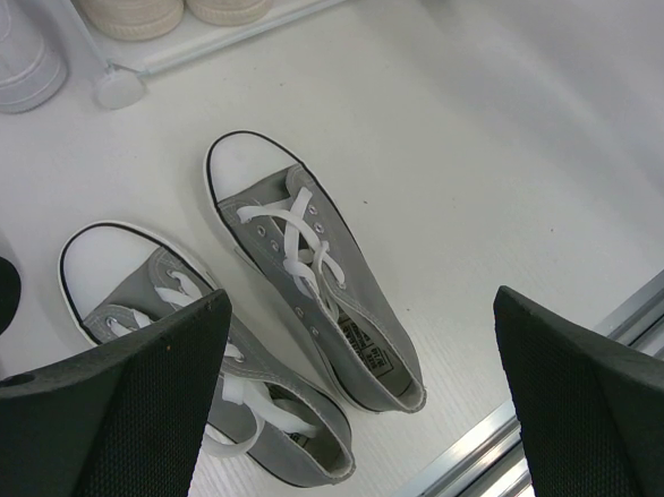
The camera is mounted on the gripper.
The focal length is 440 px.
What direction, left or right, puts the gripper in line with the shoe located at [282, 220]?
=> left
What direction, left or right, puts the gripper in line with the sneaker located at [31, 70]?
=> left
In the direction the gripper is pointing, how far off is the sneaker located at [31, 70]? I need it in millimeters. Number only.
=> 239
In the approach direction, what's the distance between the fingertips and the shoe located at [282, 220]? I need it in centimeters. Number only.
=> 12.8
